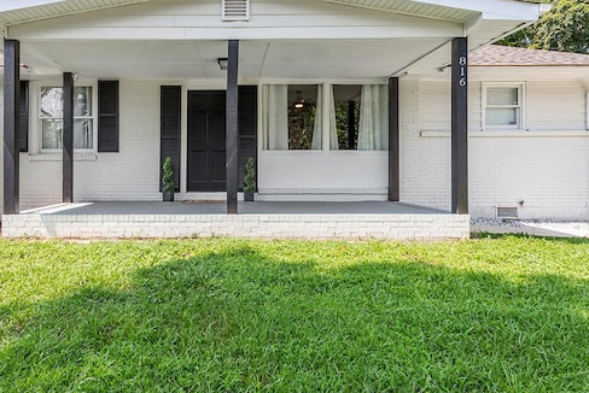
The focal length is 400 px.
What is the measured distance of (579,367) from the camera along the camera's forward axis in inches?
82.6

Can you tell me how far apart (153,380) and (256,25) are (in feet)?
14.0

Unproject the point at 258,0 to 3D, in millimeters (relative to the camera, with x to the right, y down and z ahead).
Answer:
(-448, -2475, 4920)

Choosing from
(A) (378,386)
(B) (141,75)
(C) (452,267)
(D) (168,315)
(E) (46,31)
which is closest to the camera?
(A) (378,386)

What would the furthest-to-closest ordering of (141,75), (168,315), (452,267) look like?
(141,75)
(452,267)
(168,315)

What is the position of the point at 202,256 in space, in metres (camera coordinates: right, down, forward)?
(-0.96, 0.61, 4.22)

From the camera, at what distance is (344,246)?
472 centimetres

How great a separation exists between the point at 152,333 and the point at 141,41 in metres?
4.10

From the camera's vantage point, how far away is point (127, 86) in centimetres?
746

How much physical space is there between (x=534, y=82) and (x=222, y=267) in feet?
22.7

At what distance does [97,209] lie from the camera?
20.5ft

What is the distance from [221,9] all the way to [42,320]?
3957 mm

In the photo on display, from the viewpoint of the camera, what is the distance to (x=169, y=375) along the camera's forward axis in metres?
2.01

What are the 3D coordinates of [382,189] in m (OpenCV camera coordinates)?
(1.65, -0.14, 7.55)

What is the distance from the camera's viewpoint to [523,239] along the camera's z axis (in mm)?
5288

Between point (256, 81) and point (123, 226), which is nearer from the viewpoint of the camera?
point (123, 226)

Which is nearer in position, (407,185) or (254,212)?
(254,212)

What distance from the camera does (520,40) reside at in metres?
18.6

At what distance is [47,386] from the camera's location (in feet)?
6.26

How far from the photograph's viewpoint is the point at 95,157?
7.38 meters

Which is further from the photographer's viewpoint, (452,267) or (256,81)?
(256,81)

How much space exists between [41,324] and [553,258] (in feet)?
15.2

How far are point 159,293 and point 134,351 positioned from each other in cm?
93
